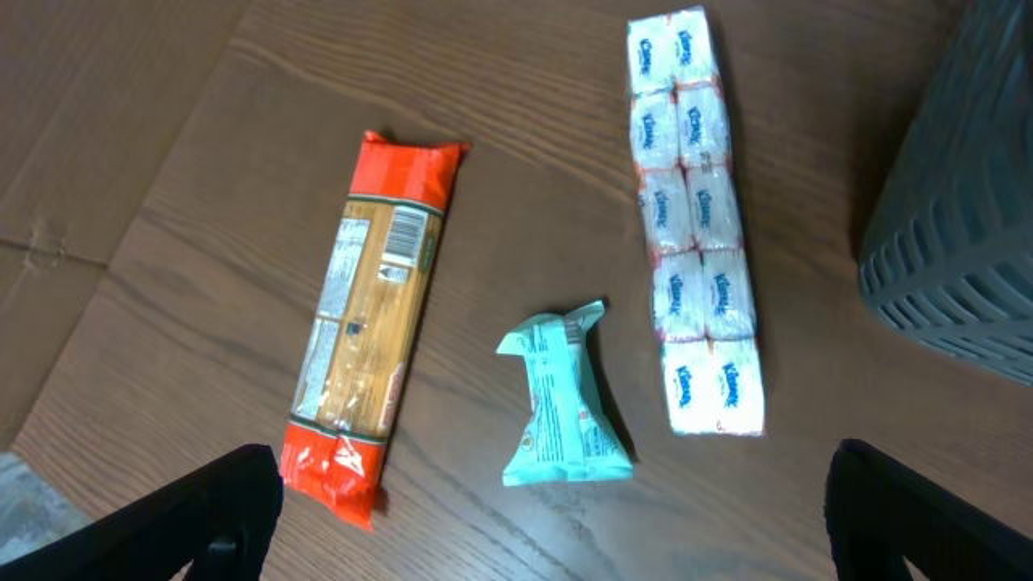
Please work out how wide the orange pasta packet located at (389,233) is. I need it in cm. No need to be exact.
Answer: 8 cm
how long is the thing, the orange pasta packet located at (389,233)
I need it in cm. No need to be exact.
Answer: 28 cm
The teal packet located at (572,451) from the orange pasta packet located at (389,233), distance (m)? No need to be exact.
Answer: 0.21 m
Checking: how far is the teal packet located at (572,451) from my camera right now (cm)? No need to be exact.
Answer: 34 cm
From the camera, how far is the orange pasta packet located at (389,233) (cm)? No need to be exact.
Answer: 41 cm
